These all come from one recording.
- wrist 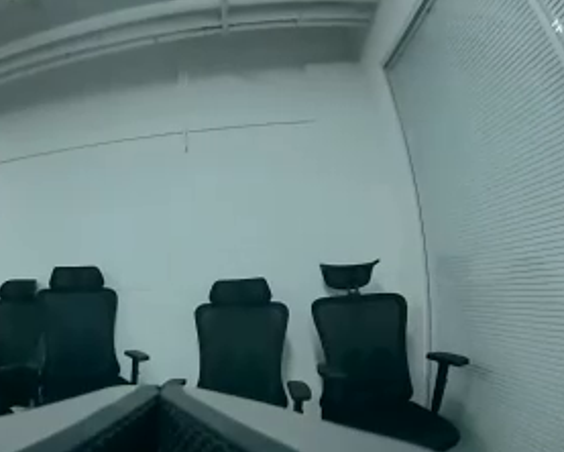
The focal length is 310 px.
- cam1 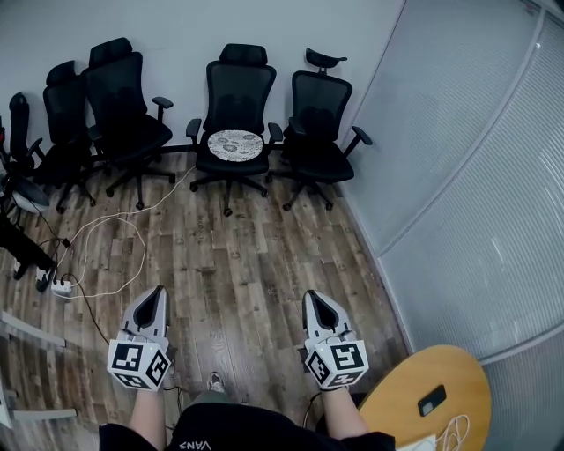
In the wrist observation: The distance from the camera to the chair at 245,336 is 1.59 m.
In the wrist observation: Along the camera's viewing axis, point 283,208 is 1.99 m out.
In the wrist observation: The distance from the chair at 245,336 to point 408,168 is 1.34 m.
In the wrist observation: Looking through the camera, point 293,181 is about 2.03 m away.
